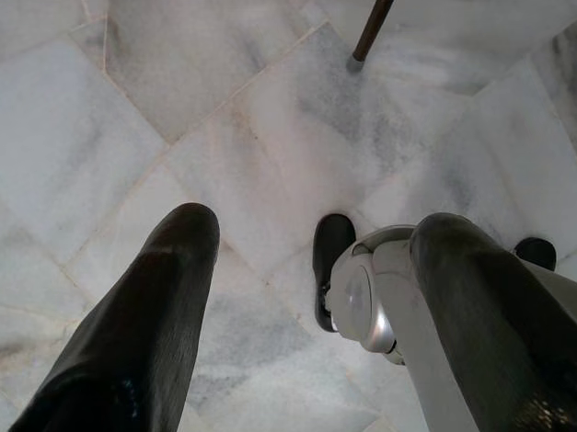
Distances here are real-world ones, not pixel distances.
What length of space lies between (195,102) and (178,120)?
4.2 cm

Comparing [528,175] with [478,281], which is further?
[528,175]

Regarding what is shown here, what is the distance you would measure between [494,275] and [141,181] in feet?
2.106

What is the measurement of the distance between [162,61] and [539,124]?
25.54 inches

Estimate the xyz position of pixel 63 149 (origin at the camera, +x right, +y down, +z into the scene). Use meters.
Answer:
(-0.389, -0.115, 0.639)

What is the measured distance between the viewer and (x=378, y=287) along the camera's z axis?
264 millimetres

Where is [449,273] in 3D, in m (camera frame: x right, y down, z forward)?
(0.035, 0.013, 0.082)

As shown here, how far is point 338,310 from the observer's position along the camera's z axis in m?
0.353

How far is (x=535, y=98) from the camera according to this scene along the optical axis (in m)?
0.624

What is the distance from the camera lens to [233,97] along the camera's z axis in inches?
24.69

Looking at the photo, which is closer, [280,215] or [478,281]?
[478,281]

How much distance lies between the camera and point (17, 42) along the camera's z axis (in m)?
0.631

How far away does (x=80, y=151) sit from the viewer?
63.8 centimetres

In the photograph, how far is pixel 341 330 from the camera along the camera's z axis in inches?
13.77

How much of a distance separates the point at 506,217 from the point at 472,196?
70 mm

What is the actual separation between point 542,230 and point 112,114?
2.499ft

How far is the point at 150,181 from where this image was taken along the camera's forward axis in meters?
0.637

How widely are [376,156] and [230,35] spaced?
1.050ft

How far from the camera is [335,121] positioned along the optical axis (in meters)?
0.628

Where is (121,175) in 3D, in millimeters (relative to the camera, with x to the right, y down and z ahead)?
(-288, -71, 638)

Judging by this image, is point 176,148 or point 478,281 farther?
point 176,148
